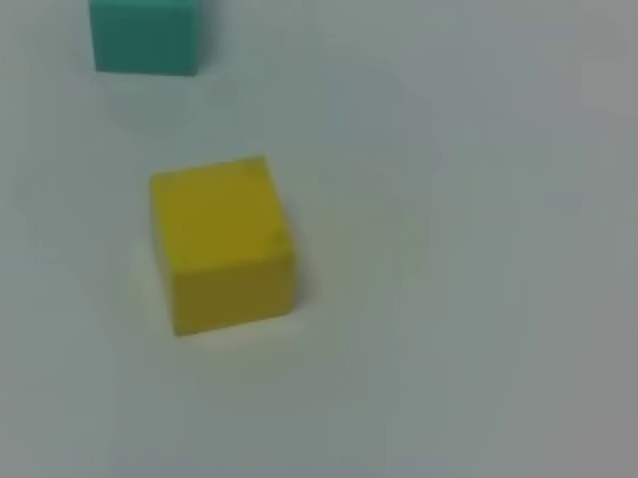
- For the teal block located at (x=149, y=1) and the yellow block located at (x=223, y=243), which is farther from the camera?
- The teal block.
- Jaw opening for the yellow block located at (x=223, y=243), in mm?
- Probably around 44 mm.
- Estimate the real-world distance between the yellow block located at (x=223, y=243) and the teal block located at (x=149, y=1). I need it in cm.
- Around 12.0 cm, point to point.
